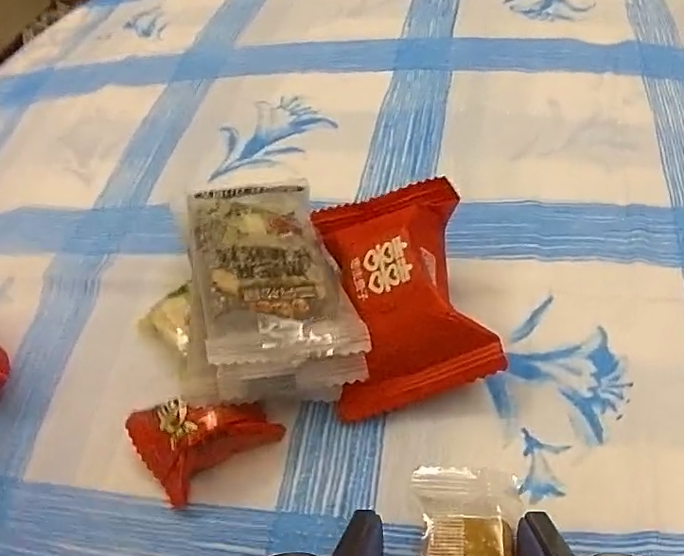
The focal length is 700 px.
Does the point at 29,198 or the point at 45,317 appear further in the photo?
the point at 29,198

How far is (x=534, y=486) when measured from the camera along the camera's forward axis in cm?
17.1

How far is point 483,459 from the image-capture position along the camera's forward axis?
179 mm

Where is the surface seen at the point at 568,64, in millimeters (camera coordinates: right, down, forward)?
(99, -99, 300)

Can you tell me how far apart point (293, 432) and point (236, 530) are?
0.107 feet

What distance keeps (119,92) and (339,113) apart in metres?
0.128

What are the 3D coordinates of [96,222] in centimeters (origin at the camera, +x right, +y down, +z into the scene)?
(-10.0, -2.4, 27.7)

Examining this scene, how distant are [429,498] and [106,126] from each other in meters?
0.246

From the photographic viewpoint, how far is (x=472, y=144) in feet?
0.881

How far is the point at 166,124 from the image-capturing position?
31.5cm

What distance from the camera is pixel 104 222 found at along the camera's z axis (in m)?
0.275

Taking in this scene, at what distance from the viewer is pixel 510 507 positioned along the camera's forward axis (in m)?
0.163

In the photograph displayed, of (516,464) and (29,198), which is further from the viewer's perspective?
(29,198)

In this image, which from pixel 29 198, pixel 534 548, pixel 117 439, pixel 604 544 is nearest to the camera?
pixel 534 548

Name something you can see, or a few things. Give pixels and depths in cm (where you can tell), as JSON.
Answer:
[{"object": "clear bar packet", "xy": [269, 282]}, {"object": "red packet", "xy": [410, 310], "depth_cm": 18.7}, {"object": "small red candy", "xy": [197, 438], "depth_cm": 18.1}]

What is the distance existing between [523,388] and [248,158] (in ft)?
0.499

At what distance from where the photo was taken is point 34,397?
22.1cm

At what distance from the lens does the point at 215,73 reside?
340 millimetres
